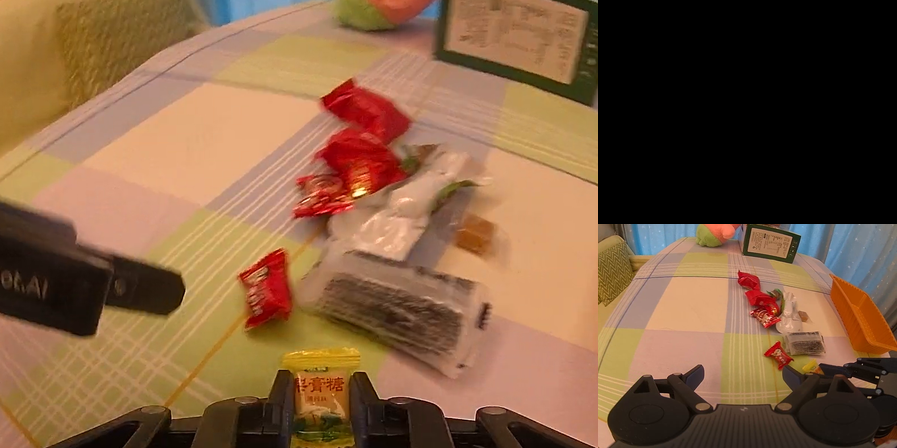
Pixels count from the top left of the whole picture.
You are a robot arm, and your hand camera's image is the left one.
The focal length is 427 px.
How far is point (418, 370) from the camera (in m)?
0.18
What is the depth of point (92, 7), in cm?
88.5
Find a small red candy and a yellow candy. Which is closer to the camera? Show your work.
Small red candy: at (266, 288), depth ≈ 19.4 cm
Yellow candy: at (321, 370), depth ≈ 13.9 cm
Depths: 13.9 < 19.4
Closer to the camera: yellow candy
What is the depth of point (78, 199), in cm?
27.5
